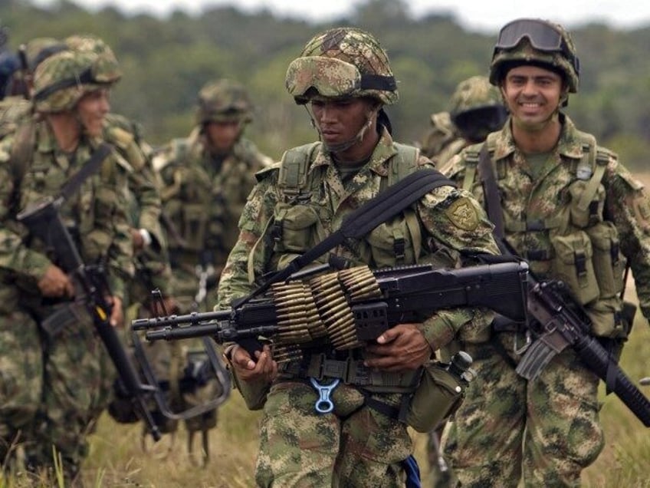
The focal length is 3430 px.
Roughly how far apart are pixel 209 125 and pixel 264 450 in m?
13.3

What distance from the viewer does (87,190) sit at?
1942cm

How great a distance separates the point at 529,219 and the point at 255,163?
1030cm

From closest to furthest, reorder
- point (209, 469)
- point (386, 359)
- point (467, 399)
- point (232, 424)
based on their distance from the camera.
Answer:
point (386, 359)
point (467, 399)
point (209, 469)
point (232, 424)

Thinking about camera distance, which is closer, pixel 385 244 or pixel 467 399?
pixel 385 244

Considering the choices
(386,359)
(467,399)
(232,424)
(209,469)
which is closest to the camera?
(386,359)

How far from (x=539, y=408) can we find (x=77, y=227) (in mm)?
5150

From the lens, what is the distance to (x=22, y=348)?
18859 mm

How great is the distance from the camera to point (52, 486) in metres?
15.9

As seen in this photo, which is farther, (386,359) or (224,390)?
(224,390)

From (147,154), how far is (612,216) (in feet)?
25.8

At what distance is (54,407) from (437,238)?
682cm

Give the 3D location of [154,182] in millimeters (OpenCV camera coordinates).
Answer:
(-1120, -405, 22516)

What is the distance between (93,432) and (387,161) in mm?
8213

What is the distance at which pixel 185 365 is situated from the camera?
71.5ft

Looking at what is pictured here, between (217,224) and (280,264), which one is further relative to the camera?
(217,224)

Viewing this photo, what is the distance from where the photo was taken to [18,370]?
1872cm

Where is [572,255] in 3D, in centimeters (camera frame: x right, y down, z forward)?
(108, 5, 1496)

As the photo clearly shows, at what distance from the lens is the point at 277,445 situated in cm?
1240

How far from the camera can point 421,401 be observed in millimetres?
12562

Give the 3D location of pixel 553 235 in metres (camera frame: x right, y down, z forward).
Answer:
(1.01, -0.04, 15.11)

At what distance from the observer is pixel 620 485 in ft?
52.0

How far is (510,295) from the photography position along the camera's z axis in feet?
41.1
